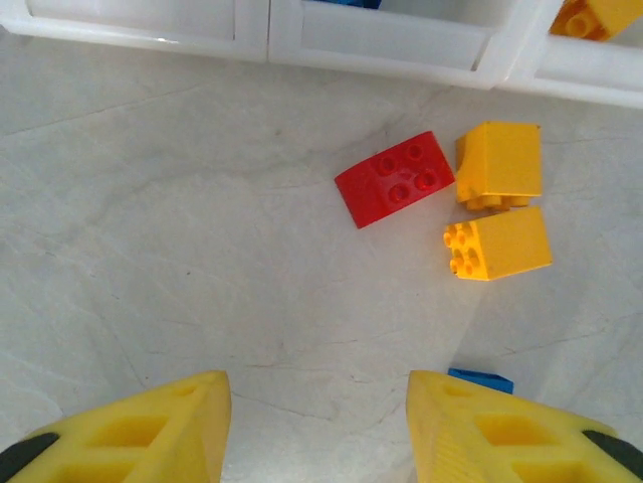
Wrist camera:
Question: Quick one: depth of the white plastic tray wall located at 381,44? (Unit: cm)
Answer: 19.0 cm

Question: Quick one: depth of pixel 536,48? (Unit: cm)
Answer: 19.2 cm

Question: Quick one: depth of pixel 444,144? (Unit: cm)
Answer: 23.3 cm

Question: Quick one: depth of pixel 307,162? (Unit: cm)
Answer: 22.2 cm

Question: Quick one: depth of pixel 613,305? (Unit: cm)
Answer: 24.2 cm

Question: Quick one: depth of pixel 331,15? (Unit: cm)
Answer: 18.1 cm

